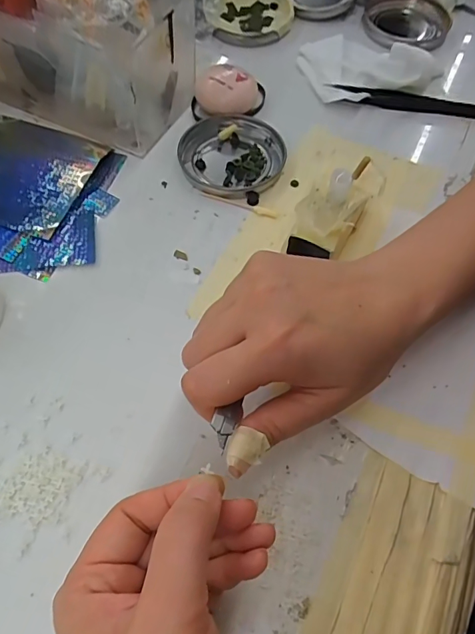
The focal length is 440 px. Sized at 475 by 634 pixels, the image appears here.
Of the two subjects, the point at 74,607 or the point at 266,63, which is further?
the point at 266,63

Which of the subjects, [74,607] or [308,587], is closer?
[74,607]

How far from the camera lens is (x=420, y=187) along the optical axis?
357 millimetres

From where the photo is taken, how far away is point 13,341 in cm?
26.8

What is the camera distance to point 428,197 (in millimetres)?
352

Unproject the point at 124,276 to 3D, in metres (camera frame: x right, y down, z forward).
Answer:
(-0.076, -0.022, 0.303)

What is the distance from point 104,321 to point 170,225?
88 millimetres

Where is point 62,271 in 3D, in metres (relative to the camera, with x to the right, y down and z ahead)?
(-0.116, -0.026, 0.300)

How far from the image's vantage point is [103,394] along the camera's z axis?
0.253 m

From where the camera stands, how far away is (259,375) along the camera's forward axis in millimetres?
184

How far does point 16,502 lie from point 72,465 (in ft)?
0.108

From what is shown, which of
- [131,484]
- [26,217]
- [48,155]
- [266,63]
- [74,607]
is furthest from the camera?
[266,63]

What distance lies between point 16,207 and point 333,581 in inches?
12.40

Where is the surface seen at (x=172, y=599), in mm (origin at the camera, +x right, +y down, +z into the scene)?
(-21, 91, 126)

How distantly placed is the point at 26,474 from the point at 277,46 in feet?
1.361

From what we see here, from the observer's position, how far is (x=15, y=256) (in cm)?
30.4

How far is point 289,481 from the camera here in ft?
0.745

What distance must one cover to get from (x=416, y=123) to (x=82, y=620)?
0.422 meters

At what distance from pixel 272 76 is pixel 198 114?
8.2cm

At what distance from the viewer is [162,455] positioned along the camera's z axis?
9.16 inches

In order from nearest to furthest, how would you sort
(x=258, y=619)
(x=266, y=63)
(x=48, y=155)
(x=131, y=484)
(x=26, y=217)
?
(x=258, y=619), (x=131, y=484), (x=26, y=217), (x=48, y=155), (x=266, y=63)

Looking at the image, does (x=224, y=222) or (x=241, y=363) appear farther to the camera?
(x=224, y=222)

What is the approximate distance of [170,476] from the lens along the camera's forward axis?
0.227 meters
